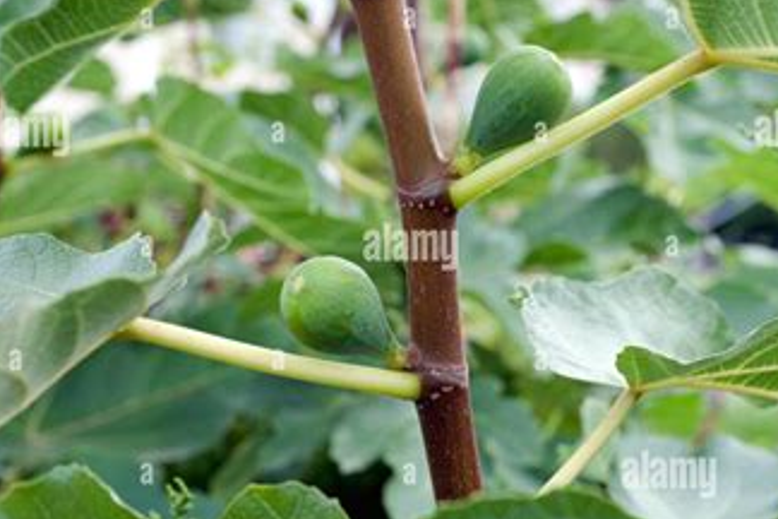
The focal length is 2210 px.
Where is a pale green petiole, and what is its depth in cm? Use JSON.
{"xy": [274, 361], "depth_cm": 63.6}
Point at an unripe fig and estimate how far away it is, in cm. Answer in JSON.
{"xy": [337, 308], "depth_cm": 64.1}
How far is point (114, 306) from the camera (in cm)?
60.7
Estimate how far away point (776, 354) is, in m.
0.661
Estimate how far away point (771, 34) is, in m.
0.670
